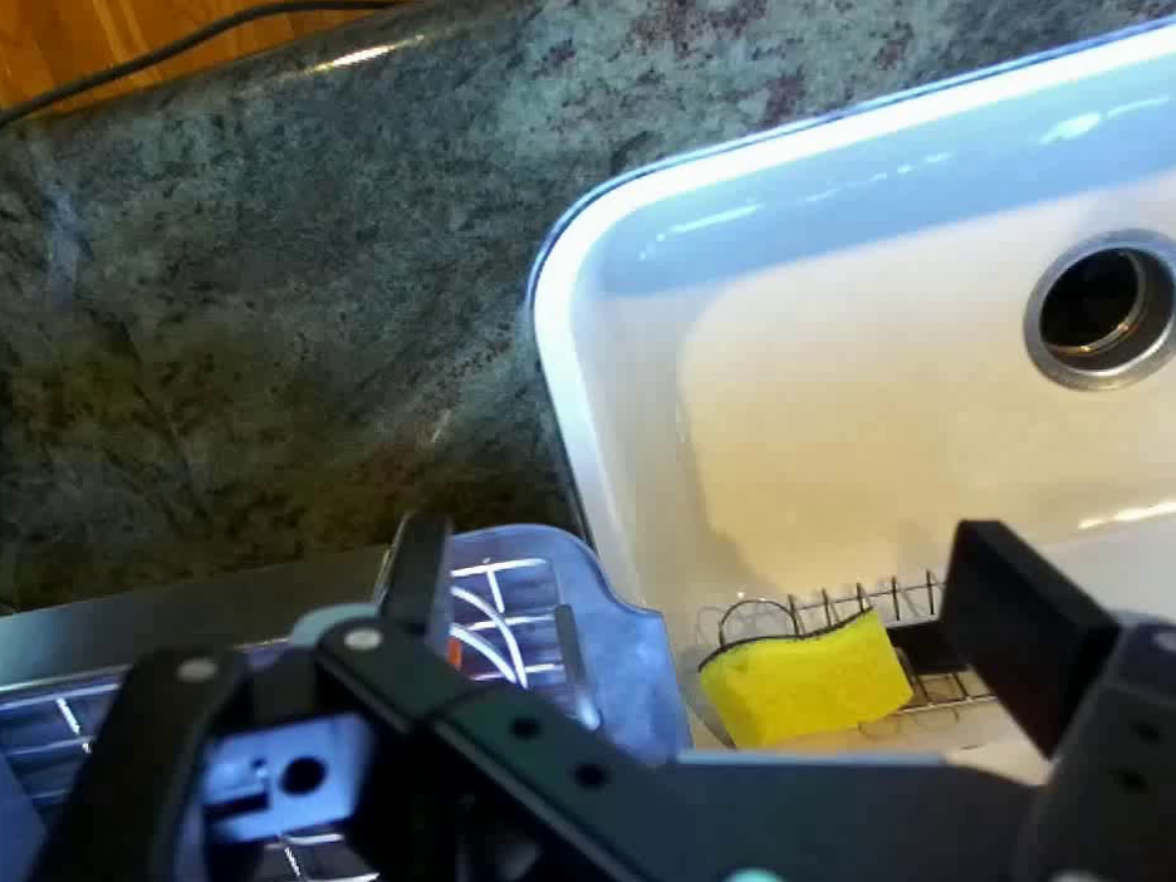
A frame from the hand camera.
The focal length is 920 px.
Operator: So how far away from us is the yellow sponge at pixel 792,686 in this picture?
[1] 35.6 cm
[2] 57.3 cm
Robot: 2
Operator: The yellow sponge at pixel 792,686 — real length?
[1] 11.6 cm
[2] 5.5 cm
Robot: 1
